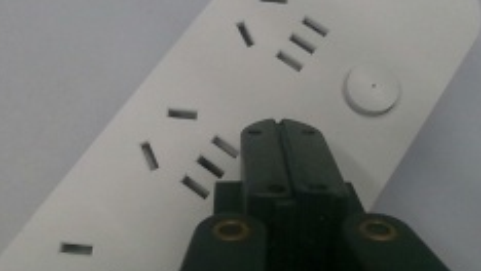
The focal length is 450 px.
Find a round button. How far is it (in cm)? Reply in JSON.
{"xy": [371, 91], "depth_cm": 11.7}
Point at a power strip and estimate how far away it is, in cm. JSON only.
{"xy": [331, 35], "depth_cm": 12.3}
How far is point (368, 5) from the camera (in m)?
0.126
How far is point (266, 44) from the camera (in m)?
0.122
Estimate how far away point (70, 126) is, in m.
0.148
